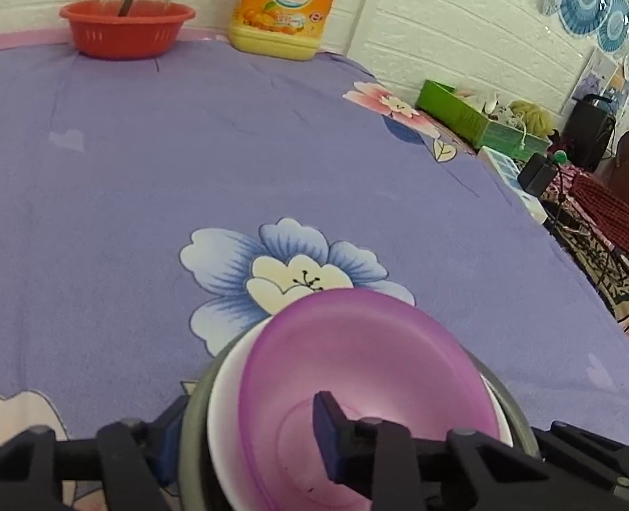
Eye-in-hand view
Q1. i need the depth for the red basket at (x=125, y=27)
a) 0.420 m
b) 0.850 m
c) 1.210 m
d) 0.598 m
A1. a

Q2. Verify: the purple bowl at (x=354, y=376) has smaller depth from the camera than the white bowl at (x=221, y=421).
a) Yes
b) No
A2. b

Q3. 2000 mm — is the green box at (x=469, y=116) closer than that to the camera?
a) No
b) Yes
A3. b

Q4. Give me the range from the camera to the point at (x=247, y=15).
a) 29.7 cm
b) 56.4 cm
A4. b

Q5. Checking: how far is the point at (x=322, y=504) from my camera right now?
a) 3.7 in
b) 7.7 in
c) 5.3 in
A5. c

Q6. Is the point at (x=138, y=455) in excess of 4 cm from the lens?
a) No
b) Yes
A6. b

